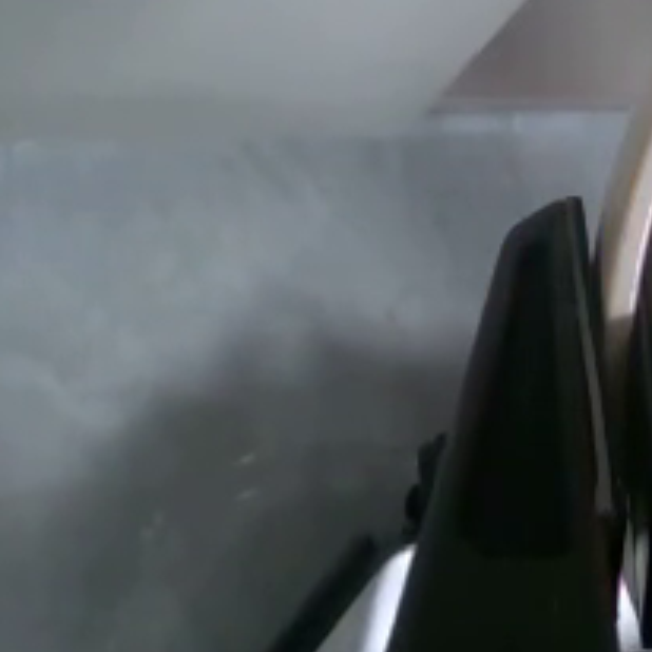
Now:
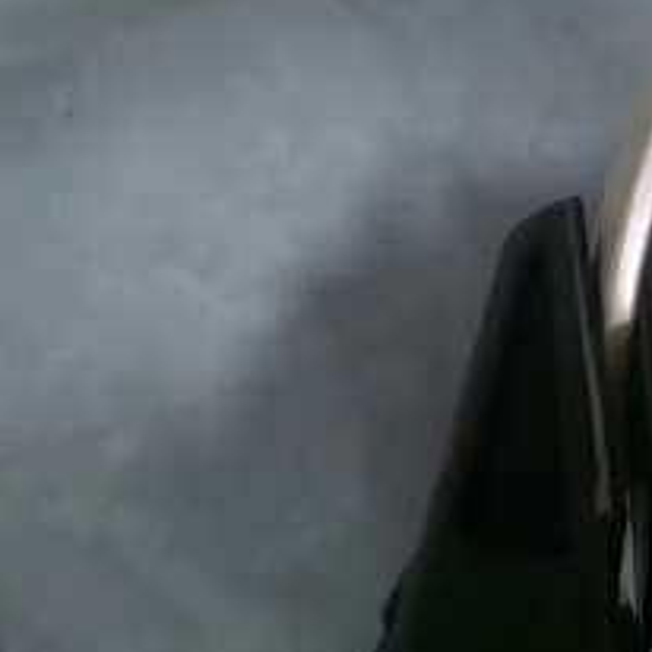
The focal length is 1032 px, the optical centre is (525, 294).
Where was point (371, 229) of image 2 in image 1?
[231, 360]
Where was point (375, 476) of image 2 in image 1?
[186, 595]
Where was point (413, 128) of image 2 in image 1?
[287, 277]
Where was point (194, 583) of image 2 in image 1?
out of view
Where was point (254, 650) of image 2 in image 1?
out of view
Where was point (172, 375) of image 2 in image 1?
[5, 466]
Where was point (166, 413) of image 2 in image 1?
out of view
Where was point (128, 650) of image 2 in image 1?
out of view
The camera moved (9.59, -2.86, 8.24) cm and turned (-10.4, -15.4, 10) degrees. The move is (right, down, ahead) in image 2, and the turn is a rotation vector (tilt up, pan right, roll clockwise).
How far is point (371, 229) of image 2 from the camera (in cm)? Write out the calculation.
Match in image 1: (231, 360)
Lens distortion: small
Without the rotation = (231, 360) rotated by (10.4, 15.4, -10) degrees = (514, 198)
Parallax in x = 514 - 371 = 143 px
Pixels from centre = 514 - 525 = -11 px
Depth = (focal length × move right - pixels from centre × move ahead) / parallax = (1032 × 9.59 - (-11) × 8.24) / 143 = (9896.88 - (-90.64)) / 143 = 9987.52 / 143 = 69.8 cm
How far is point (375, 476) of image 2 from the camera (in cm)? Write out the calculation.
Match in image 1: (186, 595)
Lens distortion: small
Without the rotation = (186, 595) rotated by (10.4, 15.4, -10) degrees = (517, 418)
Parallax in x = 517 - 375 = 142 px
Pixels from centre = 517 - 525 = -8 px
Depth = (focal length × move right - pixels from centre × move ahead) / parallax = (1032 × 9.59 - (-8) × 8.24) / 142 = (9896.88 - (-65.92)) / 142 = 9962.8 / 142 = 70.2 cm
